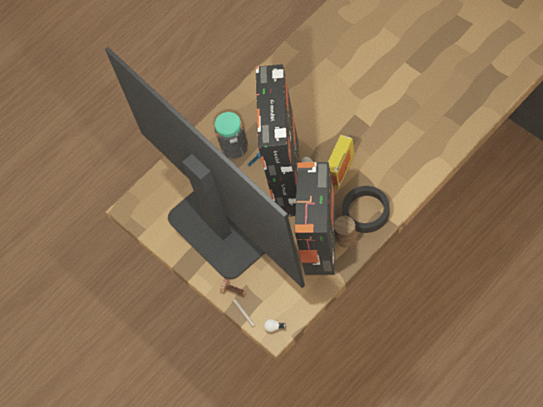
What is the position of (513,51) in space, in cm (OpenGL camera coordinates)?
(54.0, 33.9, -253.4)

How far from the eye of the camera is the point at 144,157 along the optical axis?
10.866 ft

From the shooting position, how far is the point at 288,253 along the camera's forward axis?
2.13 metres

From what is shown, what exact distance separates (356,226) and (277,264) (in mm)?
201

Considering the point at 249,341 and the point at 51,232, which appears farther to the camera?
the point at 51,232

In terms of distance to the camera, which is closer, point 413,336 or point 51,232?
point 413,336

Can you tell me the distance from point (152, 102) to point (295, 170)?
348 mm

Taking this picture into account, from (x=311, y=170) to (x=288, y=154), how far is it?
0.07 meters

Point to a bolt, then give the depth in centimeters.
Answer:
[231, 287], 233.2 centimeters

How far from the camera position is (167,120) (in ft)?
7.11

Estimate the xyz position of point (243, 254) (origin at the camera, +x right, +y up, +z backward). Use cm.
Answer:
(-5.9, -10.7, -237.4)

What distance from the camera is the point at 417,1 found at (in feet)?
8.62

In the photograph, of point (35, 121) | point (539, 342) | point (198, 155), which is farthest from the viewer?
point (35, 121)

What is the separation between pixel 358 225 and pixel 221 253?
29.3cm

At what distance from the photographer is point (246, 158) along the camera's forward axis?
2492mm

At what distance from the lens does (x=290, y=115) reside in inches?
91.30

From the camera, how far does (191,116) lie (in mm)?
3357

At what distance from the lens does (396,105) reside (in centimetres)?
250.7
